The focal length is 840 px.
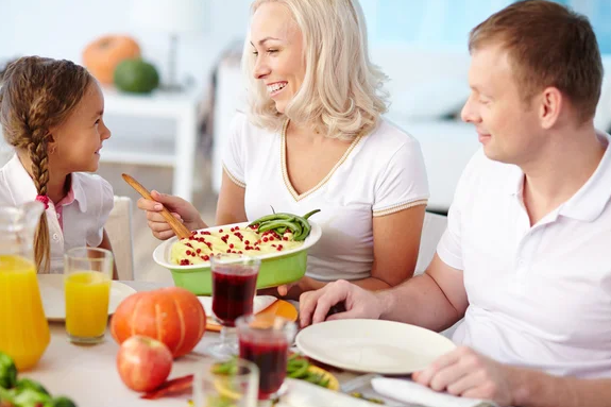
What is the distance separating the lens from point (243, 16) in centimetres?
589

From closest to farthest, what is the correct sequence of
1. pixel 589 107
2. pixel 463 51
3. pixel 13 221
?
pixel 13 221, pixel 589 107, pixel 463 51

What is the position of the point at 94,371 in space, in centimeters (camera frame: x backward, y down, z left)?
(-128, 25, 32)

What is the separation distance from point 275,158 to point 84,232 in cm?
51

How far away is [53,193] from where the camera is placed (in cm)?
202

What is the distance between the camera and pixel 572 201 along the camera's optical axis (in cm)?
148

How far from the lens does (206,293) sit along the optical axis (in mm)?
1569

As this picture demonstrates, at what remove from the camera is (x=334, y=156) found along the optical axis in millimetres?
2080

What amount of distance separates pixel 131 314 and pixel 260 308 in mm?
305

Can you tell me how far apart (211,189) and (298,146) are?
349 centimetres

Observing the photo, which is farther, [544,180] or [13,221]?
[544,180]

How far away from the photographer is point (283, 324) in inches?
45.2

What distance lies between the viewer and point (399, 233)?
199 centimetres

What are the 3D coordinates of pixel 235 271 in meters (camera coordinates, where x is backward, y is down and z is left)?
(-1.34, 0.11, 0.11)

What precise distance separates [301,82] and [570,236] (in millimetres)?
840

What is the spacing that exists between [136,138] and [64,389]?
16.6ft

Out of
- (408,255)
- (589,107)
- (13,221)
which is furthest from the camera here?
(408,255)

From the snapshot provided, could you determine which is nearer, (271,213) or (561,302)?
(561,302)

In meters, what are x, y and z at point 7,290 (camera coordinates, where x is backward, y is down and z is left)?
(-1.22, 0.13, 0.43)

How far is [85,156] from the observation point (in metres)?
1.97

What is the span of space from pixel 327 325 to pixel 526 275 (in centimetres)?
39

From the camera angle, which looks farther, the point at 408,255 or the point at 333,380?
the point at 408,255

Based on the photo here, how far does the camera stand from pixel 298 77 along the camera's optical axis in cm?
208
